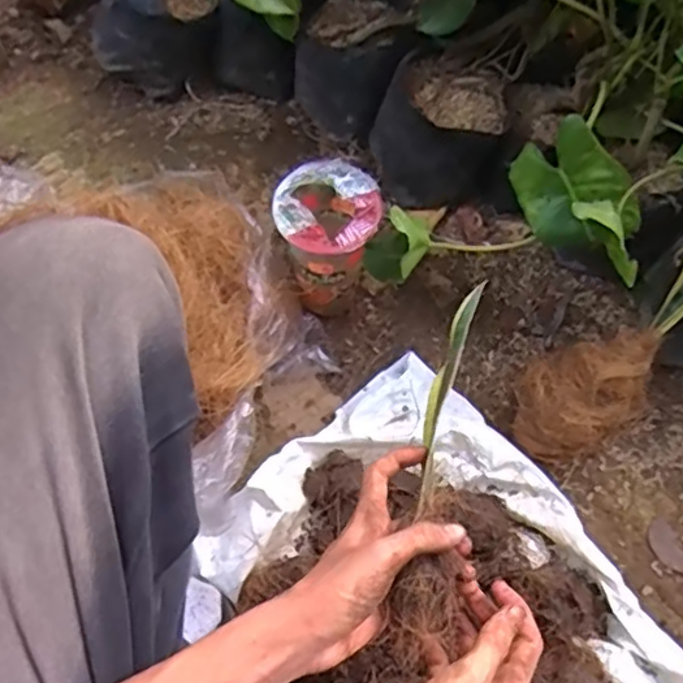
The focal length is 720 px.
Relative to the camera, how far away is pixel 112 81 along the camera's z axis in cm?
86.8

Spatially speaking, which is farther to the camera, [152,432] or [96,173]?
[96,173]

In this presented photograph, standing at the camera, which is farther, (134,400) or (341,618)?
(341,618)

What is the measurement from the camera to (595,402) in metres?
0.64

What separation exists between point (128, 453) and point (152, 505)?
39 millimetres

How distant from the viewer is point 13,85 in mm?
899

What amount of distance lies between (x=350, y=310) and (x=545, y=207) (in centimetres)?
22.6

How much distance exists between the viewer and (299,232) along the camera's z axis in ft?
2.04

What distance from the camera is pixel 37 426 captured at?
33.1cm

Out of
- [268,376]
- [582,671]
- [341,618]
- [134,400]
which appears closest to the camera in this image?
[134,400]

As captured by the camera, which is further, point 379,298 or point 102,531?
point 379,298

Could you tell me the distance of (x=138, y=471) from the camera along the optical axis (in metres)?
0.35

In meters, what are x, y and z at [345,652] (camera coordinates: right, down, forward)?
(0.002, 0.186, 0.425)

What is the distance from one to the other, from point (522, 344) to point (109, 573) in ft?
1.68

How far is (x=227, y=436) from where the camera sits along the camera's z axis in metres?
0.61

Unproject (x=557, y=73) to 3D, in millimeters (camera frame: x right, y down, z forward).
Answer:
(222, -274, 756)

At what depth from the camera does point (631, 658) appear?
603 mm

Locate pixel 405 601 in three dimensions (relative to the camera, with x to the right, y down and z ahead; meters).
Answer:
(0.039, 0.158, 0.433)

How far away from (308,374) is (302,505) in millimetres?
134

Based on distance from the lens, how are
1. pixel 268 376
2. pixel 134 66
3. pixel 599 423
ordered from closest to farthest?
pixel 599 423 → pixel 268 376 → pixel 134 66

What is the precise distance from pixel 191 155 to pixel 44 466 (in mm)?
573

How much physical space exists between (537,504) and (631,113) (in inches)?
14.39

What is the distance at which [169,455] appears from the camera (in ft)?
1.21
